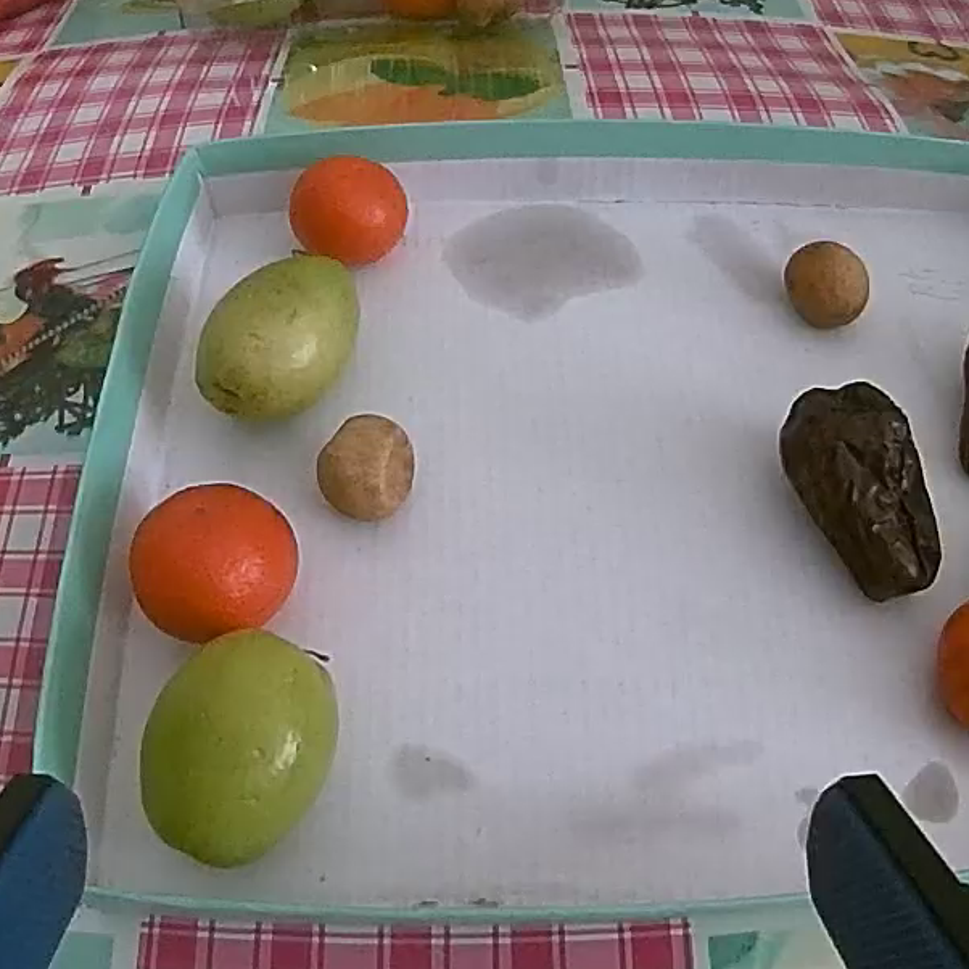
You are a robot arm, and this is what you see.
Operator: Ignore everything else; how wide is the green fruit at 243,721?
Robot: Around 3.9 centimetres.
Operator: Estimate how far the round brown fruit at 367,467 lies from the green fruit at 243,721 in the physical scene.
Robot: Around 7.5 centimetres.
